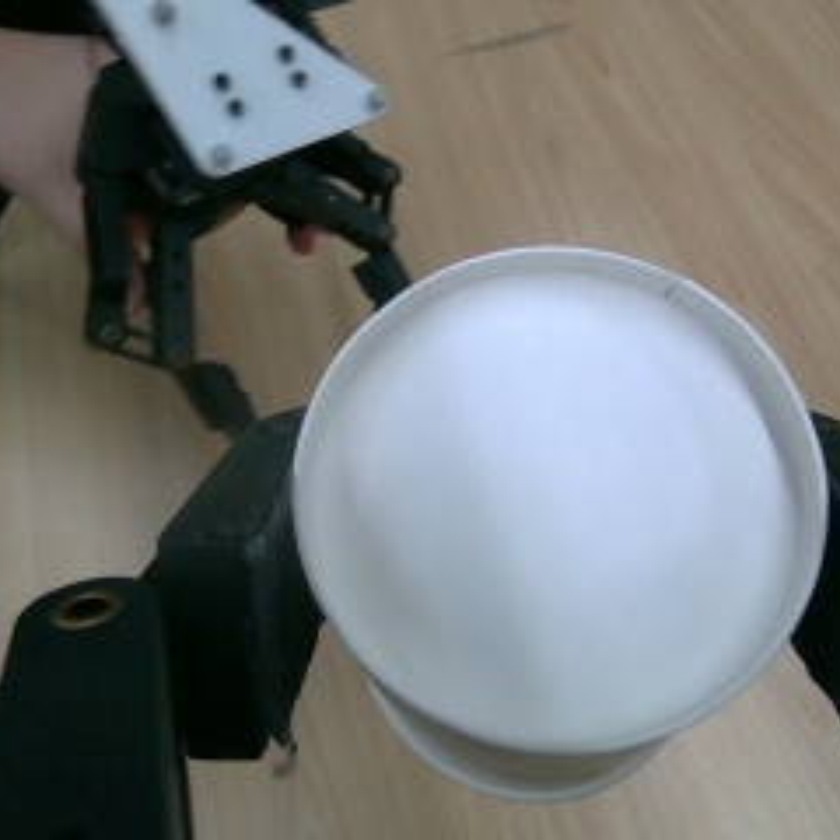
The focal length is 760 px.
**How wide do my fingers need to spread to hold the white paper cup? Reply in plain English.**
Maybe 0.054 metres.

